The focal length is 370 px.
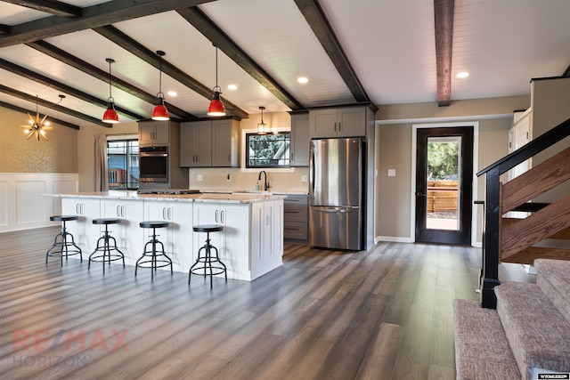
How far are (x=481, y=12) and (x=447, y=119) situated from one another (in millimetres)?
2837

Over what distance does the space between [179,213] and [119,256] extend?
1209mm

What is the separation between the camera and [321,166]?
5973 mm

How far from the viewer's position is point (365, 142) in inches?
231

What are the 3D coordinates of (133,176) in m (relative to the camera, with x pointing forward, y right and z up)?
(8.86, -3.67, 0.32)

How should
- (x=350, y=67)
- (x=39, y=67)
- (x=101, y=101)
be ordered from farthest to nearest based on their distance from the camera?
1. (x=101, y=101)
2. (x=39, y=67)
3. (x=350, y=67)

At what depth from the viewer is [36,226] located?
8375 mm

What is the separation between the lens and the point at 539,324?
182cm

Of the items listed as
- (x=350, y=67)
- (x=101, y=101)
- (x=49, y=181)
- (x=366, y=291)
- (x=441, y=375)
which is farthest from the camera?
(x=49, y=181)

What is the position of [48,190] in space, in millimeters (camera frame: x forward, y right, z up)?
(8703, -5617, 0)

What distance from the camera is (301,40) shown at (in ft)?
14.3

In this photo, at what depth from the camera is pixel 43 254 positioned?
5398 mm

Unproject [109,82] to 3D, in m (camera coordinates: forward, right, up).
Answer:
(6.02, -2.89, 1.77)

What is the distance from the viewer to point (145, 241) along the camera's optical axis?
4723mm

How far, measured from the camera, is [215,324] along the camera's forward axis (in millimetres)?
2867

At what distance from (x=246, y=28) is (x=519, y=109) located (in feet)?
13.9

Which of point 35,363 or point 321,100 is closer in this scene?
point 35,363

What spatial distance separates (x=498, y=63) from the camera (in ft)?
14.9

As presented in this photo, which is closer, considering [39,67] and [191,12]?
[191,12]

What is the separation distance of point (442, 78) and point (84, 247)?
216 inches

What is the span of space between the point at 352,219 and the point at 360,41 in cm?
272

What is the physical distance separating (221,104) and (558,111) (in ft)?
12.2

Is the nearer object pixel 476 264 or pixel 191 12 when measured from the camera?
pixel 191 12
